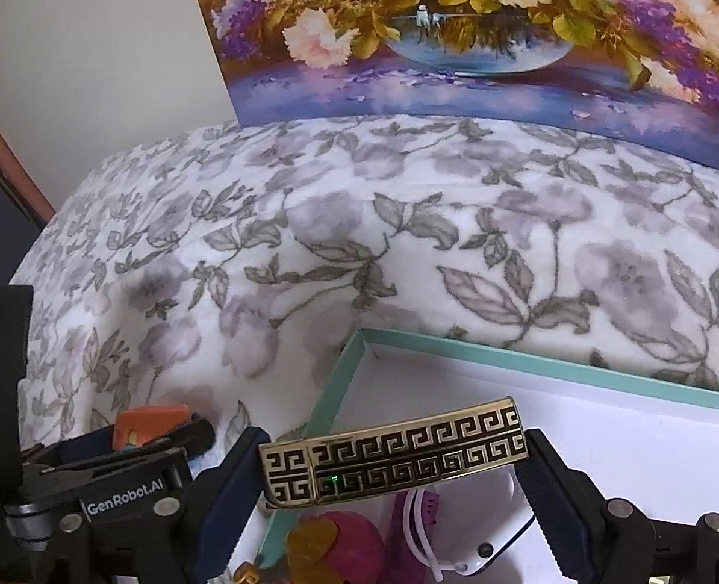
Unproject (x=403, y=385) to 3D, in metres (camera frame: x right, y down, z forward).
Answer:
(0.022, 0.048, 0.184)

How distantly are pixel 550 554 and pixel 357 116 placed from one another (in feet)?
1.348

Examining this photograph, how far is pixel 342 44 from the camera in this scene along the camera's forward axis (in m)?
0.318

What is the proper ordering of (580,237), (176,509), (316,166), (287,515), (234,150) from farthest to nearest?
(234,150) → (316,166) → (580,237) → (287,515) → (176,509)

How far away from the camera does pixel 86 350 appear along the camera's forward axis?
0.286m

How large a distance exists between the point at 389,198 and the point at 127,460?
0.227 m

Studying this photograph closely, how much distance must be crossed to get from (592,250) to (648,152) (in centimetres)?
15.6

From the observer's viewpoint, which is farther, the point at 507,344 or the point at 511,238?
the point at 511,238

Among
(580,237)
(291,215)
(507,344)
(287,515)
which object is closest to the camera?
(287,515)

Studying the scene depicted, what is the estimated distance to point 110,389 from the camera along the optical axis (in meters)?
0.248

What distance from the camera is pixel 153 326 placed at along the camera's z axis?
0.273m

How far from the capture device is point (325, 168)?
0.323m

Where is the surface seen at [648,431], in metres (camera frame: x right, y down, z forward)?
(0.141, 0.065, 0.130)

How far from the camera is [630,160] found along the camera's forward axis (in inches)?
9.49

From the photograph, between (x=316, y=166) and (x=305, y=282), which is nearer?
(x=305, y=282)

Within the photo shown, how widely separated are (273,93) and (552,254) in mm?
364

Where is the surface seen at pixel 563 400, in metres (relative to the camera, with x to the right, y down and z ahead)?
(0.099, 0.051, 0.155)

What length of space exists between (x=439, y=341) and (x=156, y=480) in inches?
5.56

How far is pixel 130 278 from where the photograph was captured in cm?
30.3

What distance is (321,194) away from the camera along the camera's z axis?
29.9cm

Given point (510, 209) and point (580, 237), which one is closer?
point (580, 237)

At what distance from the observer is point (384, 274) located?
0.234 m
